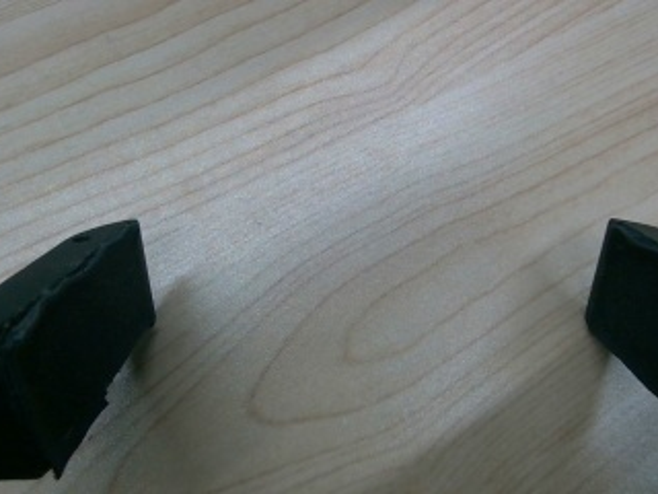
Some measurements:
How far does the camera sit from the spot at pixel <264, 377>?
Roughly 8.6 cm.
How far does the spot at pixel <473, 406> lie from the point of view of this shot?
Maybe 8.5 cm.
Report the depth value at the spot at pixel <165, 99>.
Estimated at 11.1 cm.
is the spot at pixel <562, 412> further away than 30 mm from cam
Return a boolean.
true
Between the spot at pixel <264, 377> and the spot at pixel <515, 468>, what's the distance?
About 5.0 cm apart.
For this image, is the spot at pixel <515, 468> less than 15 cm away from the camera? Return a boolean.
true
